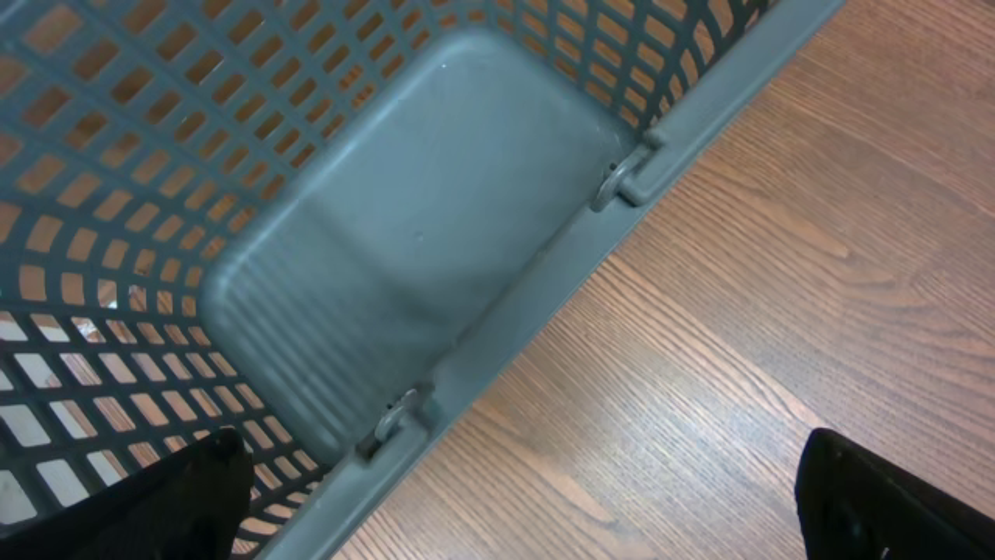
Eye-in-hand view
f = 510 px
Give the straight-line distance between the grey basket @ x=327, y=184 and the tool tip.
405mm

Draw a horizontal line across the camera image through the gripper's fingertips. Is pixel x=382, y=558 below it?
yes

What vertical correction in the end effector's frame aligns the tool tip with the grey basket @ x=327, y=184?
down 47mm

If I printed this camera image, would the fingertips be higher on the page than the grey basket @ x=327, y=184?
no

